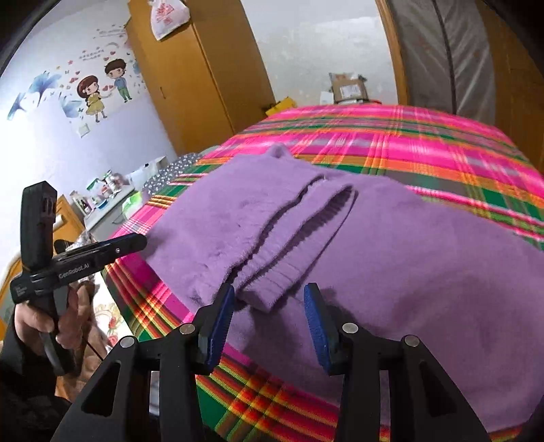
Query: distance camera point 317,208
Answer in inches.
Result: 6.4 in.
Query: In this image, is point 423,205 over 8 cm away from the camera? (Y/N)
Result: Y.
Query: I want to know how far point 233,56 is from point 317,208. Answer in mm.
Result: 1457 mm.
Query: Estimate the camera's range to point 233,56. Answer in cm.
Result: 100.4 cm.
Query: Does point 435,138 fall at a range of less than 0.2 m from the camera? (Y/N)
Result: N.
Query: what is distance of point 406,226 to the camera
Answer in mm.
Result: 138 mm.
